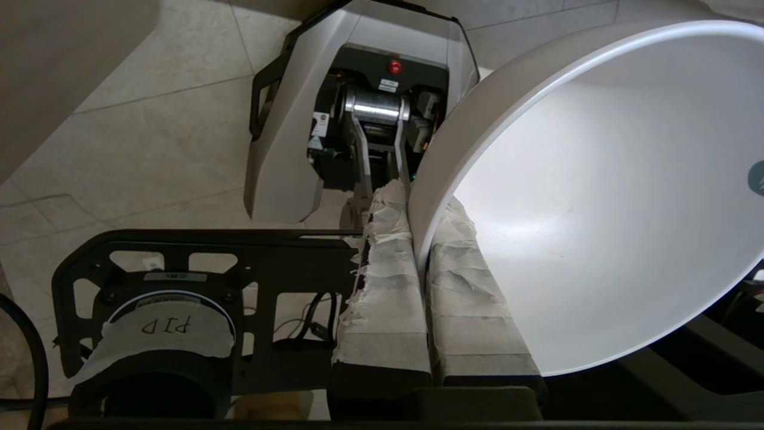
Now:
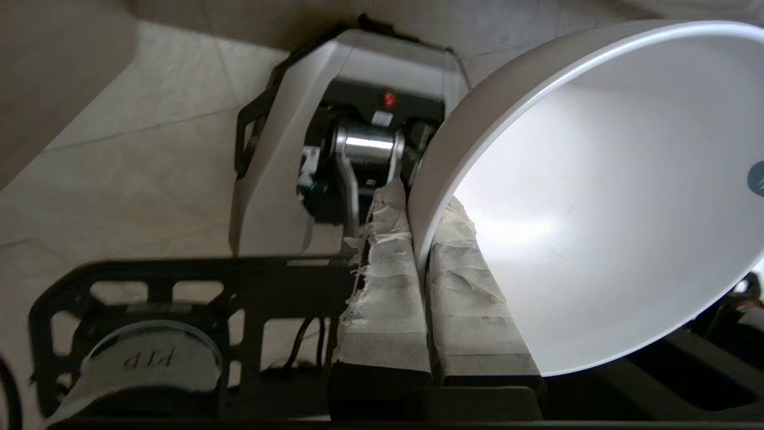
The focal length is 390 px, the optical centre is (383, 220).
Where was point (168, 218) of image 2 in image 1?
[187, 180]
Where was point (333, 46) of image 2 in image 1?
[342, 14]
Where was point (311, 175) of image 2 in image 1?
[321, 140]
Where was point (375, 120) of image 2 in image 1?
[382, 86]
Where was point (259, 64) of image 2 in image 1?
[273, 31]
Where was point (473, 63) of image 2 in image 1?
[478, 34]
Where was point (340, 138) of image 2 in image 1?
[349, 104]
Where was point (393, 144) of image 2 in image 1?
[399, 112]
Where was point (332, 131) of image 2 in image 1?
[341, 98]
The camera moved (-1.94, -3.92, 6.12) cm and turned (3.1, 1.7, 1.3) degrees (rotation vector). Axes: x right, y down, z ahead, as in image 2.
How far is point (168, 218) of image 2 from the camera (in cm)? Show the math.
Same point in image 1: (187, 180)
Lens distortion: small
Without the rotation = (187, 180) rotated by (-3.1, -1.7, -1.3) degrees = (172, 205)
Disparity in y = 205 − 218 = -13 px
Pixels from centre = 205 − 220 = -15 px
Depth = (focal length × move down − pixels from centre × move ahead) ÷ disparity = (390 × (-3.92) − (-15) × 6.12) ÷ (-13) = (-1528.8 − (-91.8)) ÷ (-13) = -1437 ÷ (-13) = 110.5 cm
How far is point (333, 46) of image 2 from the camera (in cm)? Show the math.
Same point in image 1: (342, 14)
Lens distortion: small
Without the rotation = (342, 14) rotated by (-3.1, -1.7, -1.3) degrees = (327, 41)
Disparity in x = 327 − 333 = -6 px, too small to triangulate
Depth by eye ≈ 74.1 cm
